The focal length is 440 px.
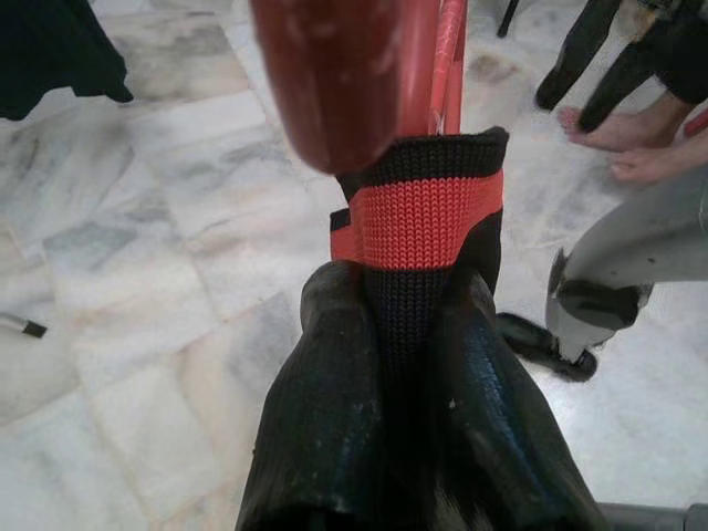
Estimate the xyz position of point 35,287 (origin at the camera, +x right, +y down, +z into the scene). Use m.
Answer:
(-0.643, 0.043, 0.879)

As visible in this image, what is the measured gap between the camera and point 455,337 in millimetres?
62

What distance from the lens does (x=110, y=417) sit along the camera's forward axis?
30.64 inches

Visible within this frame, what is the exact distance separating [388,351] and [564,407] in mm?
820

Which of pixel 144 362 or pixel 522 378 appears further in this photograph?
pixel 144 362

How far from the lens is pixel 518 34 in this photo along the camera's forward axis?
3.685 feet

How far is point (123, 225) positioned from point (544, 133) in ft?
3.11

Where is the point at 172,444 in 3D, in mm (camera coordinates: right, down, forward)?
(-319, 308, 759)

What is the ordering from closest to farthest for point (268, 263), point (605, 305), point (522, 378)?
point (522, 378) < point (605, 305) < point (268, 263)

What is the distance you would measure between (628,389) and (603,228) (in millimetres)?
525

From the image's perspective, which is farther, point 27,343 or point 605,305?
point 27,343

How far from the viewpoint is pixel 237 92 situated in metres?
1.05

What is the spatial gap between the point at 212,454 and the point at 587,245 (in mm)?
664

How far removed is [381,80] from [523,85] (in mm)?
1145

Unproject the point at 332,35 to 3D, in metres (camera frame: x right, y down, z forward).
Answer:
(-0.003, -0.032, 0.062)

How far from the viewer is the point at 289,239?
905 mm

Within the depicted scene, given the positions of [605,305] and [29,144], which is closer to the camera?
[605,305]

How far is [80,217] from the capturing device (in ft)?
3.07

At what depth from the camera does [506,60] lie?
1.09 m

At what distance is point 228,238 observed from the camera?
908mm

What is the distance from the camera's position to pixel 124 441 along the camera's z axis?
76.1 cm

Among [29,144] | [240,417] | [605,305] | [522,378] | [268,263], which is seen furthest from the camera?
[29,144]

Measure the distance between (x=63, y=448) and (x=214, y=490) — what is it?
27.9 centimetres
